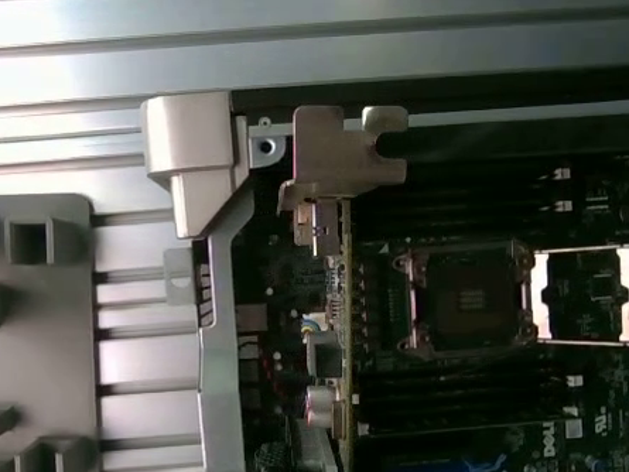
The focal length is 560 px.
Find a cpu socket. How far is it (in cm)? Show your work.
Location: (469, 294)
Opposite edges: (408, 304), (530, 295)
Span in pixels = √((530 - 408)² + (304 - 295)²) = 122 px
Actual span ≈ 8.2 cm
Distance from the camera = focal length · actual span / span in pixels = 560 · 8.2 / 122 = 37.6 cm
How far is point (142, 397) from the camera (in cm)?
39.4
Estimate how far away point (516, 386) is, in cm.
37.5
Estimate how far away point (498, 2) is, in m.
0.38
